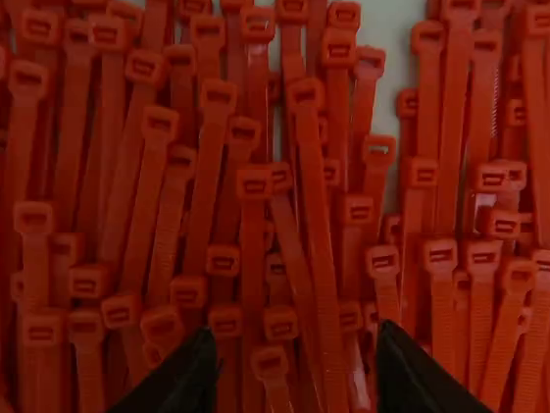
The spot at pixel [325, 260] appears at a camera distance of 102 mm.
The spot at pixel [382, 270] appears at a camera distance of 104 mm.
The spot at pixel [510, 148] is at a depth of 109 mm.
The depth at the spot at pixel [418, 167] is 99 mm.
In camera coordinates, the spot at pixel [283, 227] has a depth of 105 mm.
The spot at pixel [225, 210] lies at roughly 105 mm from the camera.
Measured from the camera, the spot at pixel [155, 2] is 103 mm away.
The actual distance between the spot at pixel [155, 2] and the spot at pixel [225, 210] is close to 58 mm.
